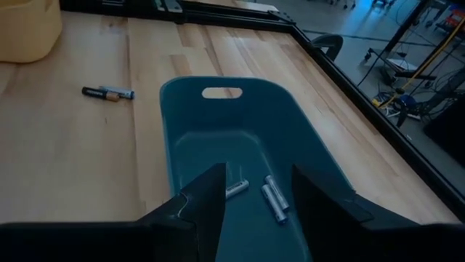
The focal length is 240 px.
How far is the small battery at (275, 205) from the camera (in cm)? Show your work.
Actual span ≈ 4.3 cm
Edge pixels: (264, 185), (284, 223)
Span in pixels = sqrt((284 - 264)^2 + (223 - 185)^2) = 43 px
Distance from the camera = focal length * actual span / span in pixels = 240 * 4.3 / 43 = 24.0 cm
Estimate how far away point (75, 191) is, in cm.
21.7
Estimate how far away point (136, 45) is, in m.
0.405
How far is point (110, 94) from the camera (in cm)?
30.1
